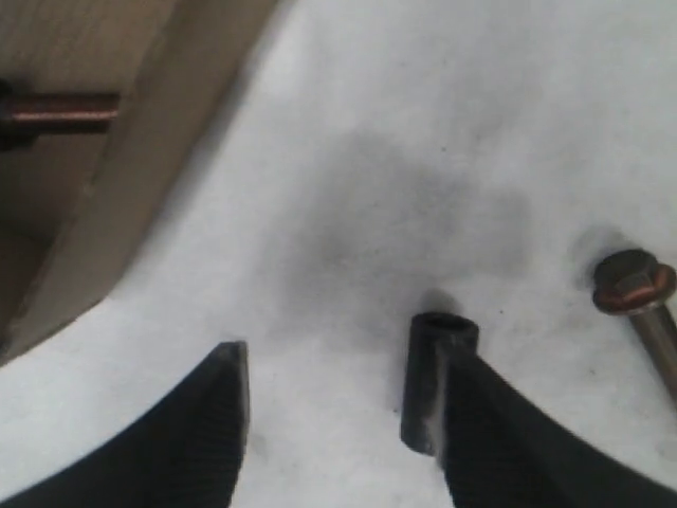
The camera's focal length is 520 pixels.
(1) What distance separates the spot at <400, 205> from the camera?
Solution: Around 0.14 m.
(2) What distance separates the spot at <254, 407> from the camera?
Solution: Around 0.15 m.
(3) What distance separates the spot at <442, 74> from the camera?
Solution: Around 0.14 m.
